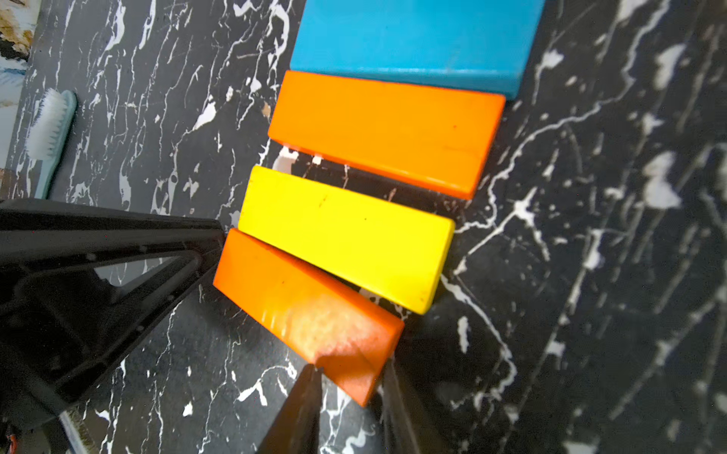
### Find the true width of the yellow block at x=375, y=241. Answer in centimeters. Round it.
Close to 3cm.

